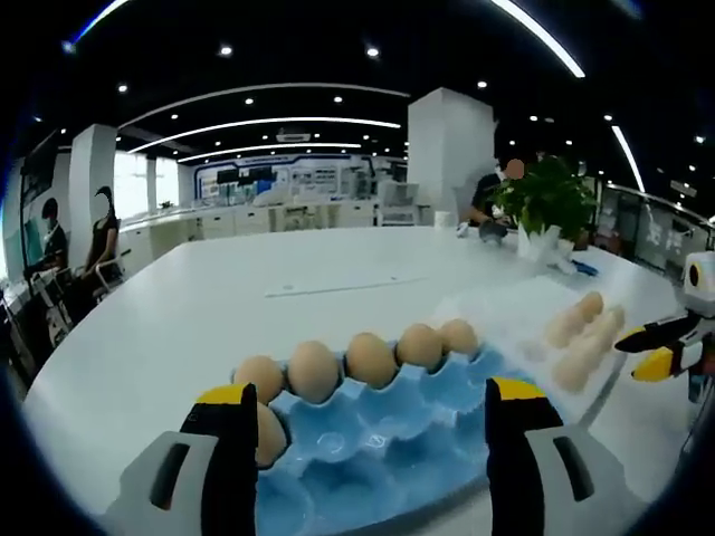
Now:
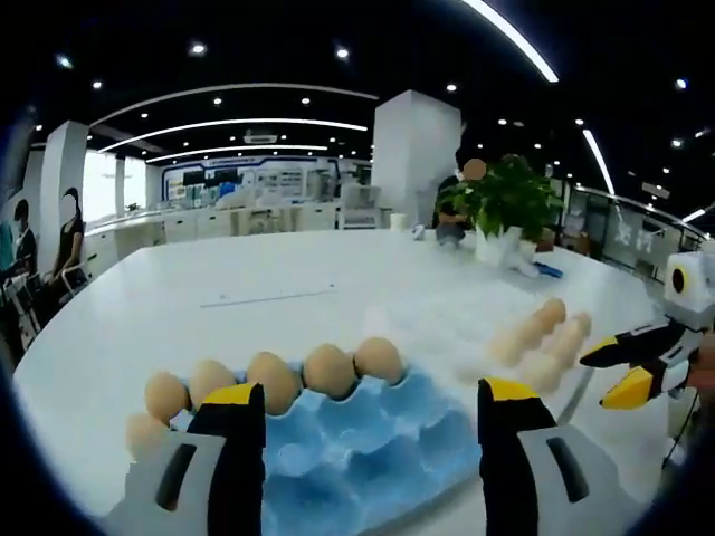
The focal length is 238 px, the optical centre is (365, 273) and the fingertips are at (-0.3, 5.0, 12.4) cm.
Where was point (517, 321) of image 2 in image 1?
[561, 311]
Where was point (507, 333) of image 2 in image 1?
[552, 321]
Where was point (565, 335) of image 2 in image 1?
[603, 323]
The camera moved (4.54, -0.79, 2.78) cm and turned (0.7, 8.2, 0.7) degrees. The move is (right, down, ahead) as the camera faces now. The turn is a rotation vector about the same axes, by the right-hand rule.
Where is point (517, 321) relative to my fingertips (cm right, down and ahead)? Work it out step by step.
In image 1: (561, 311)
Lens distortion: too large to triangulate
Estimated depth ~ 27.3 cm
Right of the camera ~ 20.9 cm
Down from the camera ~ 6.5 cm
From the fingertips = (right, down, depth) - fingertips = (20.9, 6.5, 27.3) - (-0.3, 5.0, 12.4) = (21.2, 1.5, 14.9) cm
Between the fingers? no
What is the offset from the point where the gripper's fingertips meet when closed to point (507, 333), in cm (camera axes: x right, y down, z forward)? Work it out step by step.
In image 1: (552, 321)
Lens distortion: too large to triangulate
Estimated depth ~ 21.3 cm
Right of the camera ~ 15.0 cm
Down from the camera ~ 6.3 cm
From the fingertips = (right, down, depth) - fingertips = (15.0, 6.3, 21.3) - (-0.3, 5.0, 12.4) = (15.3, 1.3, 8.9) cm
Between the fingers? no
